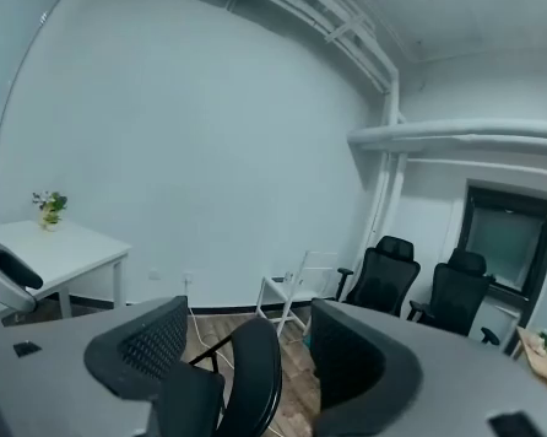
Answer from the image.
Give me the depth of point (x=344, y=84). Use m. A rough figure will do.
1.78 m.
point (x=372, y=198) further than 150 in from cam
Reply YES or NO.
NO.
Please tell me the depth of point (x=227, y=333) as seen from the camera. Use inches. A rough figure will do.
55 in.
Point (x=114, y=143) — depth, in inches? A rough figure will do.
35 in.
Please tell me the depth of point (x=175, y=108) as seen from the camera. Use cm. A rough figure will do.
105 cm.
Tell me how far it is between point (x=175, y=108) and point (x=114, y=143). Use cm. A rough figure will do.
49 cm.
